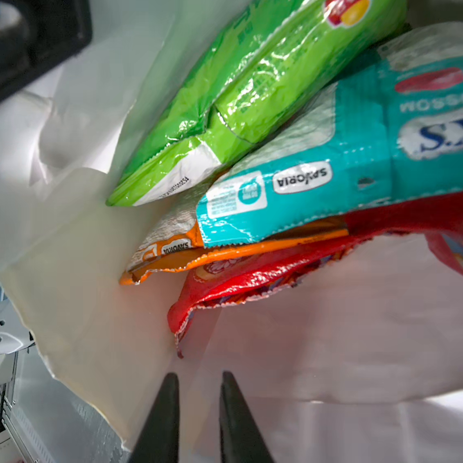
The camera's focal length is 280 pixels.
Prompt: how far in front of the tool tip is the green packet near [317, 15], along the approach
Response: 4.8 centimetres.

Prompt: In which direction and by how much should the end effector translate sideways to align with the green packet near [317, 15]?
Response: Looks like 4.0 centimetres right.

